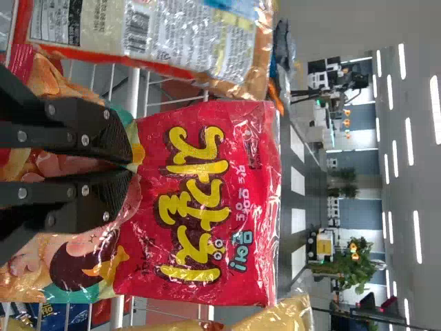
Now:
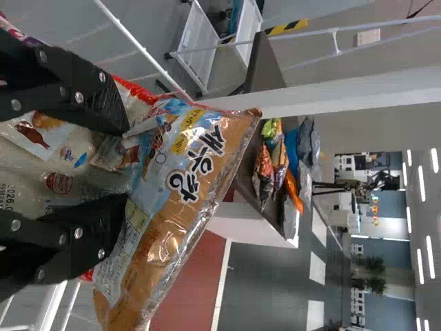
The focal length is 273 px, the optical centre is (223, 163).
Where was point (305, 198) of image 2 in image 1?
[285, 99]
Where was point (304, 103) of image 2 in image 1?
out of view
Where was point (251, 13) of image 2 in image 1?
out of view
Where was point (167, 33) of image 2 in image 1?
out of view
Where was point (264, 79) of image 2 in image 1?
out of view
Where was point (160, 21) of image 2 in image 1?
out of view
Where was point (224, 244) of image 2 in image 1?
hidden
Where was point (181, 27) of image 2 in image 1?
out of view
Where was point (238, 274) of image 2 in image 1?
hidden
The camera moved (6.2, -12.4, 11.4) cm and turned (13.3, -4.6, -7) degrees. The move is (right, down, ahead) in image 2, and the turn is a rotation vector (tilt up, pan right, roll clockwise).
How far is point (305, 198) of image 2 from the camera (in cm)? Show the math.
Same point in image 1: (285, 99)
Lens distortion: small
Without the rotation = (285, 99) rotated by (-13.3, 4.6, 7) degrees = (310, 172)
Parallax in y = 172 - 198 = -26 px
Pixels from centre = 172 - 163 = 9 px
Depth = (focal length * move down - pixels from centre * move ahead) / parallax = (273 * (-12.4) - 9 * 11.4) / (-26) = (-3385.2 - 102.6) / (-26) = -3487.8 / (-26) = 134.1 cm
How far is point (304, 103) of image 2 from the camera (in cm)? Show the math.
Same point in image 1: out of view, so can't triangulate
Depth ~ 17.4 cm
